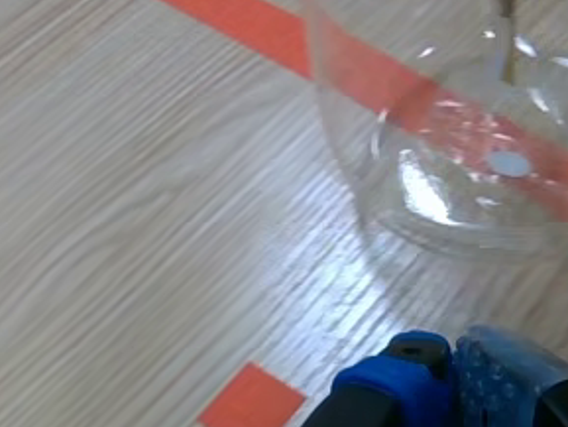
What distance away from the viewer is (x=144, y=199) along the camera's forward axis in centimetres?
24.0

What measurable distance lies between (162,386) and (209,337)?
0.017m

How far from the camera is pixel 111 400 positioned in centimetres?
20.0

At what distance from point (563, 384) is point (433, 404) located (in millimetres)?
22

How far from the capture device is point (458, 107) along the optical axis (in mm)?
229

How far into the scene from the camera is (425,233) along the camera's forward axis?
20.6 centimetres

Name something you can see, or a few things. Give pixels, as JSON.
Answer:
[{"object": "clear glass flask", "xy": [513, 63]}]

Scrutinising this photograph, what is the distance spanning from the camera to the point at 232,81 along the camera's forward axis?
0.863 ft

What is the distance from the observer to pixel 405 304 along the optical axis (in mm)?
195

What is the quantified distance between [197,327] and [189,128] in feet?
0.240

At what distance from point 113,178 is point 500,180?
0.385ft

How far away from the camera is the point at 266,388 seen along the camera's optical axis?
0.626ft

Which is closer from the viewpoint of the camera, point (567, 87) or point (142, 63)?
point (567, 87)

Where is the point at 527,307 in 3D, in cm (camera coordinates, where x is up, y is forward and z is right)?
(-2.3, 18.5, 6.0)

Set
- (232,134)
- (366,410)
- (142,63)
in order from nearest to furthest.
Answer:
(366,410), (232,134), (142,63)

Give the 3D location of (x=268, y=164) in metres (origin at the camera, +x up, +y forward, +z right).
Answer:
(0.014, 0.237, -0.004)

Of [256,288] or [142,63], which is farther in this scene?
[142,63]

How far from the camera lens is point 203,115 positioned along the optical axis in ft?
0.842
